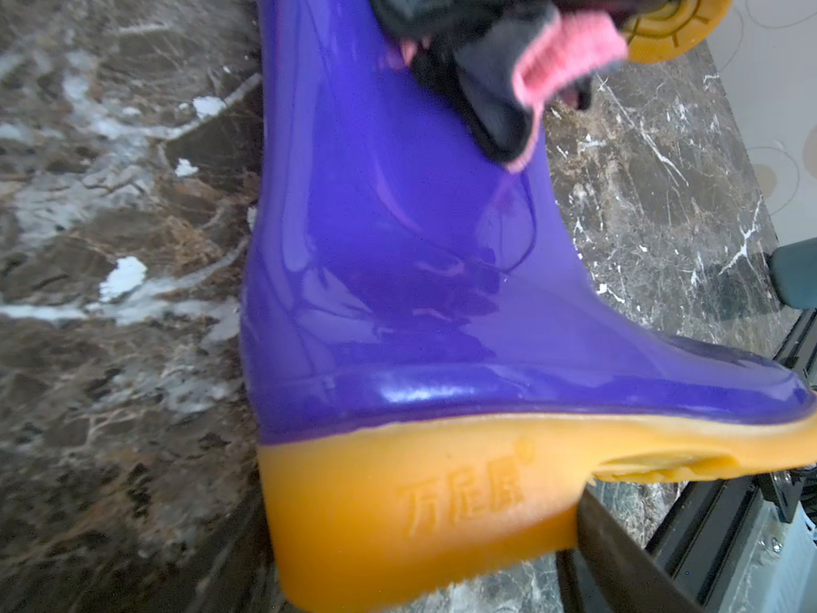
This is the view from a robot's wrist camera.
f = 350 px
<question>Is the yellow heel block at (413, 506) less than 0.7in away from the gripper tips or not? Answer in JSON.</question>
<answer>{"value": false}</answer>
